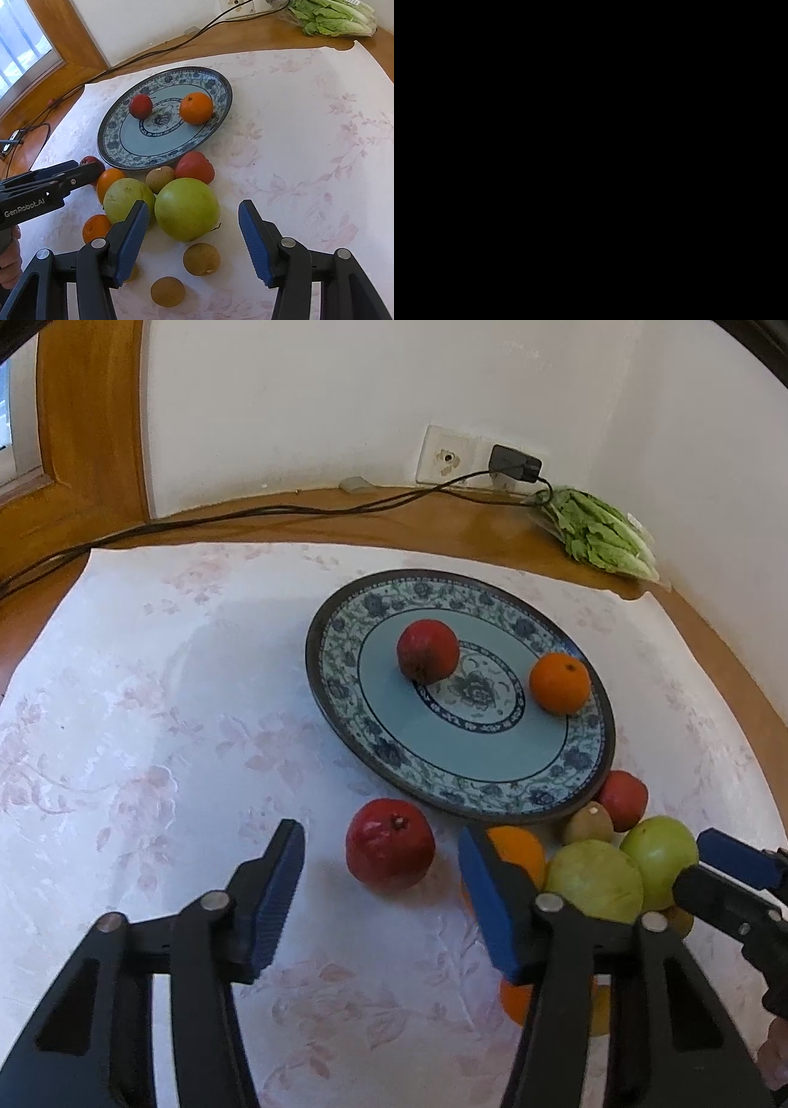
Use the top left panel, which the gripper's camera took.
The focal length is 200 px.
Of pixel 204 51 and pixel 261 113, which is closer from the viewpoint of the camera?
pixel 261 113

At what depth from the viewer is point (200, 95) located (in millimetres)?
198

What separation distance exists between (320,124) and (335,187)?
0.229 feet

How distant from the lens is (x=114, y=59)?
17.73 inches

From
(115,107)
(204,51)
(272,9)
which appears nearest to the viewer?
(115,107)

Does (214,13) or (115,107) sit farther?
(214,13)

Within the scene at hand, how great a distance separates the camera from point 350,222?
114 mm

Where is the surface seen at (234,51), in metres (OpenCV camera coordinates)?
(0.068, -0.195, 0.318)

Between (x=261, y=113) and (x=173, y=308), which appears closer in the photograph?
(x=173, y=308)

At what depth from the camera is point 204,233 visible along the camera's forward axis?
12.9 cm

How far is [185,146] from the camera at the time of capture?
197 mm

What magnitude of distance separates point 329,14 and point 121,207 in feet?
1.527

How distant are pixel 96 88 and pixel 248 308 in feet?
1.544

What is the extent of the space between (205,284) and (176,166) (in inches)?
4.16

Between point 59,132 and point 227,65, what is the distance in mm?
333

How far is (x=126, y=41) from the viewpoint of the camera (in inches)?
16.60

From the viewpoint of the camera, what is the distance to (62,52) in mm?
374

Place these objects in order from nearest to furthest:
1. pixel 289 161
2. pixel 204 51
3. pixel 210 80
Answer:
pixel 289 161, pixel 210 80, pixel 204 51

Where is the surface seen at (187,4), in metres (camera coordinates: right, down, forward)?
(-0.022, -0.380, 0.381)

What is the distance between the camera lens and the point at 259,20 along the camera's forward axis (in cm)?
38.0

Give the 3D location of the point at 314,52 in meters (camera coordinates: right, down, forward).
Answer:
(0.188, -0.169, 0.244)

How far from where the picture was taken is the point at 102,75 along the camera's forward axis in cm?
44.4

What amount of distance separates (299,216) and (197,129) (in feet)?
0.431
